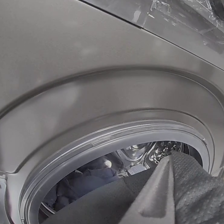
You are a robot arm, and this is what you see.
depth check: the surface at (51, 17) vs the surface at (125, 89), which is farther The surface at (125, 89)
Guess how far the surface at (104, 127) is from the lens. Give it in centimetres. 16.7 cm
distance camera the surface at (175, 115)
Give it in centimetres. 18.6 cm
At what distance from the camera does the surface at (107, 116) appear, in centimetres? 16.3 cm
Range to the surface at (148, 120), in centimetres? 17.4 cm
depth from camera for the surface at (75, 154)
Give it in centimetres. 16.6 cm
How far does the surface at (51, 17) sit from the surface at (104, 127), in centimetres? 10.9 cm
